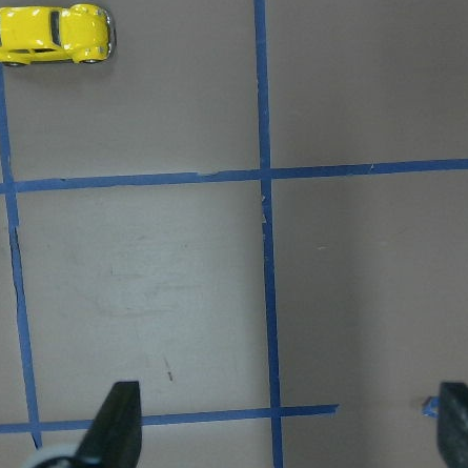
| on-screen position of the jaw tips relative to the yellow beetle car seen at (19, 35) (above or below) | below |
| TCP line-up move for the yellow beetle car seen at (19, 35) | left by 20 cm, up by 18 cm |
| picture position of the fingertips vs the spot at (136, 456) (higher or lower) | higher |
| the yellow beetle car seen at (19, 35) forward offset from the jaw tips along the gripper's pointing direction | 26 cm |
